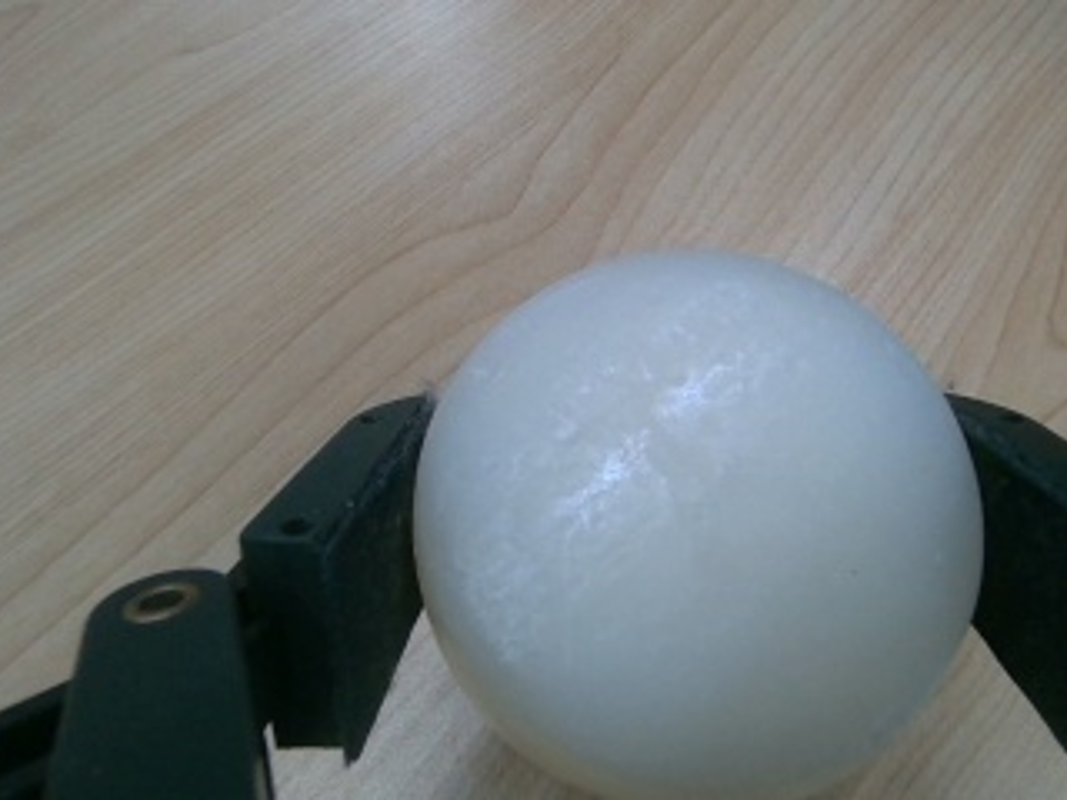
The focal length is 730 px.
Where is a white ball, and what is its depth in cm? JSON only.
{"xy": [698, 498], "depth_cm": 6.9}
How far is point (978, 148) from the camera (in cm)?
17.8
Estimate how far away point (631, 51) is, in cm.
19.5
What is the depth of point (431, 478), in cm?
7.8
